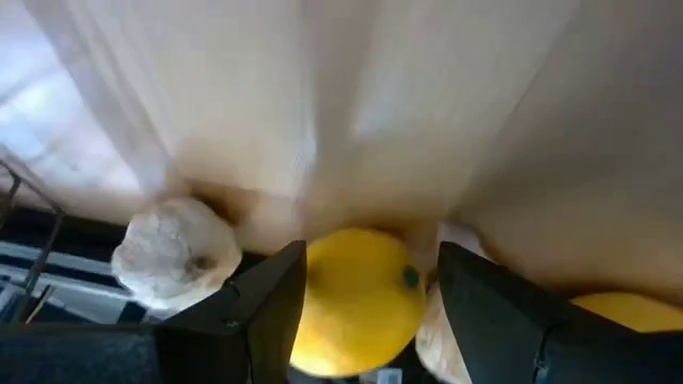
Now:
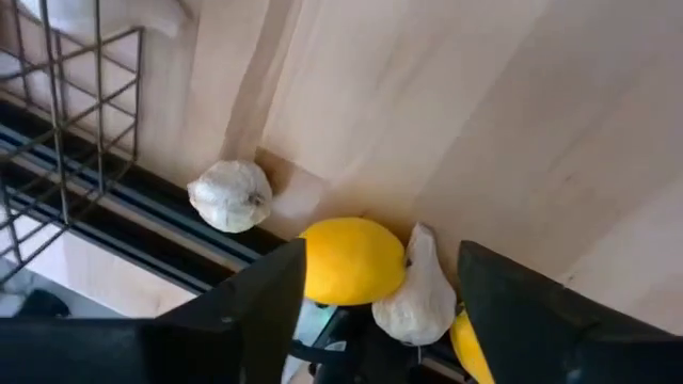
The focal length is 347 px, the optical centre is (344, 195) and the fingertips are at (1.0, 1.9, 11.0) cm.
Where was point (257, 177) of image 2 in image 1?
[192, 229]
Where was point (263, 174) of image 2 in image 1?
[205, 213]
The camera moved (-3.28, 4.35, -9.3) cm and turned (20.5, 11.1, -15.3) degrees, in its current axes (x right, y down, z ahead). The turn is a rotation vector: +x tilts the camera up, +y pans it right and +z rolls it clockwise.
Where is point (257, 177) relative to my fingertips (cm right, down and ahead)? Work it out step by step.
Same point in image 1: (192, 229)
Lens distortion: small
Without the rotation = (192, 229) rotated by (-20.5, -11.1, 15.3) degrees = (61, 313)
Parallax in x = 61 - 257 = -196 px
Pixels from centre = 61 - 344 = -283 px
Depth = (focal length · move right - pixels from centre · move ahead) / parallax = (347 · (-3.28) - (-283) · (-9.3)) / (-196) = (-1138.16 - 2631.9) / (-196) = -3770.06 / (-196) = 19.2 cm
Right of the camera = (x - centre x) · depth / focal length = (257 - 344) · 19.2 / 347 = -4.8 cm
Down from the camera = (y - centre y) · depth / focal length = (177 - 195) · 19.2 / 347 = -1.0 cm
From the fingertips = (right, down, depth) - fingertips = (-4.8, -1.0, 19.2) - (1.0, 1.9, 11.0) = (-5.8, -2.9, 8.2) cm
If I closed now, would that point be between the fingertips? no
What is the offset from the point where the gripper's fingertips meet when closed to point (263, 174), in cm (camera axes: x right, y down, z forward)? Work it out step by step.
Same point in image 1: (205, 213)
Lens distortion: small
Without the rotation = (205, 213) rotated by (-20.5, -11.1, 15.3) degrees = (88, 297)
Parallax in x = 88 - 263 = -175 px
Pixels from centre = 88 - 344 = -256 px
Depth = (focal length · move right - pixels from centre · move ahead) / parallax = (347 · (-3.28) - (-256) · (-9.3)) / (-175) = (-1138.16 - 2380.8) / (-175) = -3518.96 / (-175) = 20.1 cm
Right of the camera = (x - centre x) · depth / focal length = (263 - 344) · 20.1 / 347 = -4.7 cm
Down from the camera = (y - centre y) · depth / focal length = (174 - 195) · 20.1 / 347 = -1.2 cm
From the fingertips = (right, down, depth) - fingertips = (-4.7, -1.2, 20.1) - (1.0, 1.9, 11.0) = (-5.7, -3.1, 9.1) cm
If I closed now, would that point be between the fingertips? no
